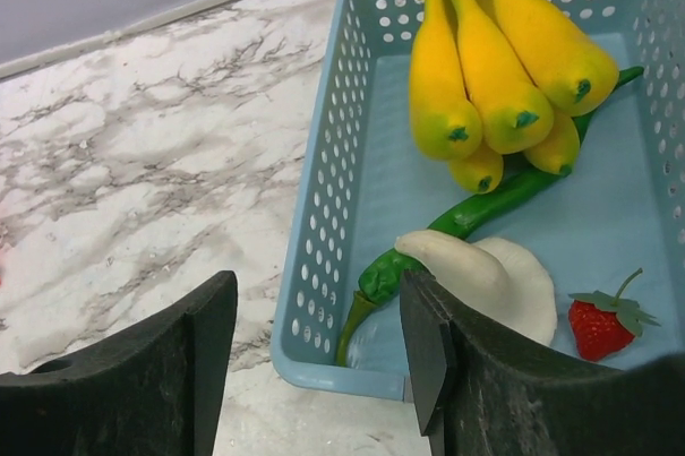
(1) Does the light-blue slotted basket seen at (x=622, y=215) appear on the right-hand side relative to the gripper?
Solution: Yes
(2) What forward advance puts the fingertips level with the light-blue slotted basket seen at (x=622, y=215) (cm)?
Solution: 9.2cm
